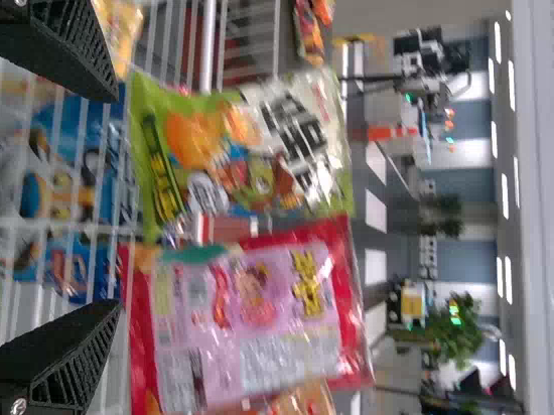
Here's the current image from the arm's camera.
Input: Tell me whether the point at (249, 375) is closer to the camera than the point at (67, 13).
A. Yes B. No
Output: B. No
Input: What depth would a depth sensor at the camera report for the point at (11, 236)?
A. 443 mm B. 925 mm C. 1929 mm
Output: A. 443 mm
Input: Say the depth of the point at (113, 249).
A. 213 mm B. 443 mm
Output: B. 443 mm
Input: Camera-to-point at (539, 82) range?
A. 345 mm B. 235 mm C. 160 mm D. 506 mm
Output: A. 345 mm
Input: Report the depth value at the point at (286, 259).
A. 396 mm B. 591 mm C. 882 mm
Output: A. 396 mm
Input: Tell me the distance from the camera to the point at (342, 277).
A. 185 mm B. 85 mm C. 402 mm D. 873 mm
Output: C. 402 mm
